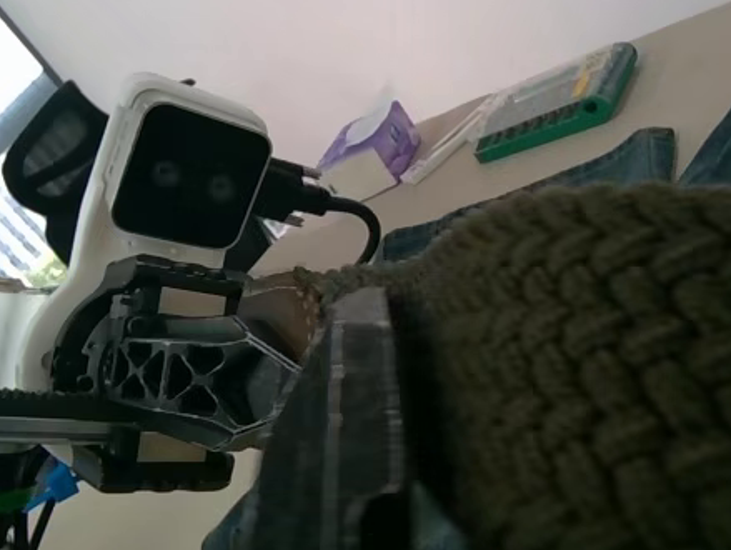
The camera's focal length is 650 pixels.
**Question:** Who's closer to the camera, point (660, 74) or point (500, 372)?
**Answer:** Point (500, 372)

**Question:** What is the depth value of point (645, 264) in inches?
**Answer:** Roughly 2.8 in

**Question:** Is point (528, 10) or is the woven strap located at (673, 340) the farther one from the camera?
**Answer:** Point (528, 10)

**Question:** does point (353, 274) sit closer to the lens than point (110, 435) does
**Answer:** Yes

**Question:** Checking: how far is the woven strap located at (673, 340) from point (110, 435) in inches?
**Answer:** Roughly 5.5 in

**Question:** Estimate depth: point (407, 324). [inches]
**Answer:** Roughly 3.8 in

